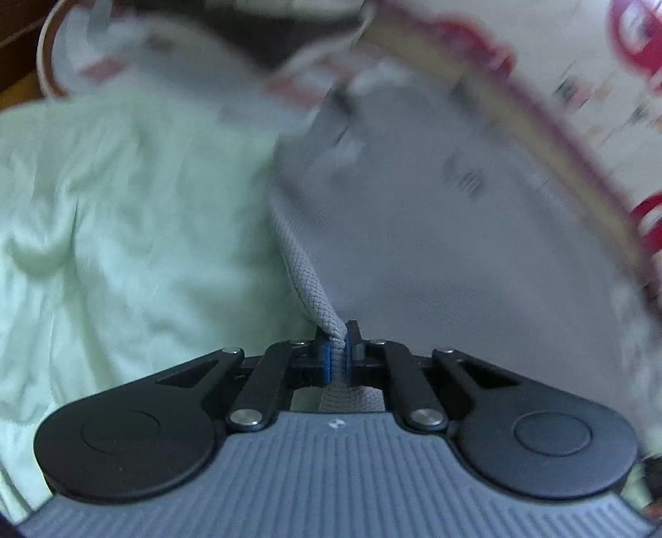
**Question:** Is pixel x=312, y=149 farther from the camera than pixel x=487, y=407, or is it the other way around?
**Answer:** pixel x=312, y=149

**Question:** Please report the distance between the lens and pixel x=372, y=9. Roughly is fine. Say it as you would aloud.
**Answer:** forty-eight centimetres

**Question:** Which is at less depth: the pale green sheet near x=125, y=214 or pixel x=108, y=328? It may not be in the frame, in which case answer "can't see it".
**Answer:** pixel x=108, y=328

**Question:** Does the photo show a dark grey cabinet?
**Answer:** no

